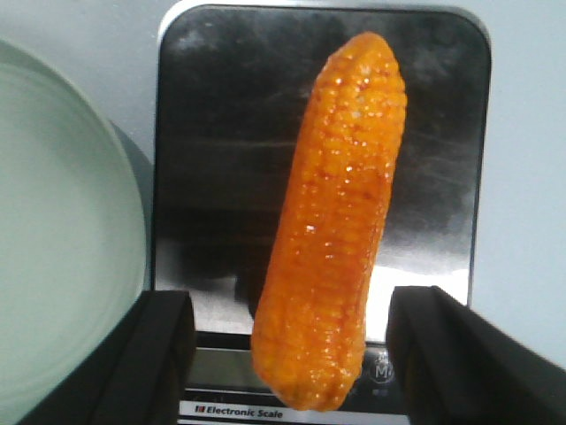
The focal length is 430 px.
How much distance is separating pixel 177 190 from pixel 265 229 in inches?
1.62

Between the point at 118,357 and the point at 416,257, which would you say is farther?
the point at 416,257

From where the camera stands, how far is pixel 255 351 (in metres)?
0.156

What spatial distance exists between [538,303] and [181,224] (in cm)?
18.0

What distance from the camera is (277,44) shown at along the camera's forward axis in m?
0.180

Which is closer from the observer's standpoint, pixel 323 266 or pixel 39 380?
pixel 323 266

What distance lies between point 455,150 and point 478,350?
0.115 metres

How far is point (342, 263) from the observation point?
0.147 m

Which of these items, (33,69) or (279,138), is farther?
(33,69)

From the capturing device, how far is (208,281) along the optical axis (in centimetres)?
18.8

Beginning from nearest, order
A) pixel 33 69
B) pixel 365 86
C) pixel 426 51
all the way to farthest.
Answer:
pixel 365 86, pixel 426 51, pixel 33 69

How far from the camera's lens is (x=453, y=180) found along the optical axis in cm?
18.2

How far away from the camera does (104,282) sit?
0.716 feet

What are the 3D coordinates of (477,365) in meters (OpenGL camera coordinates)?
(0.036, -0.030, -0.081)

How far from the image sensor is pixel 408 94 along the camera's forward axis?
18.0cm

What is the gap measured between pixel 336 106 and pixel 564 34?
0.146m

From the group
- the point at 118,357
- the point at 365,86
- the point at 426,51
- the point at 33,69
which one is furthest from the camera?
the point at 33,69

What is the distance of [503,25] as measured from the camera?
0.700 ft

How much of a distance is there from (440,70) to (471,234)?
2.71 inches

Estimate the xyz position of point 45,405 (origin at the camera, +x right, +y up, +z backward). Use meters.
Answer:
(-0.039, -0.033, -0.072)

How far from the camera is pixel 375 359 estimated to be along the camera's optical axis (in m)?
0.201

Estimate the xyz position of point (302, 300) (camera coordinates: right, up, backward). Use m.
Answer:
(0.008, -0.033, -0.148)

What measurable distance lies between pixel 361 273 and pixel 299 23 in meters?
0.104
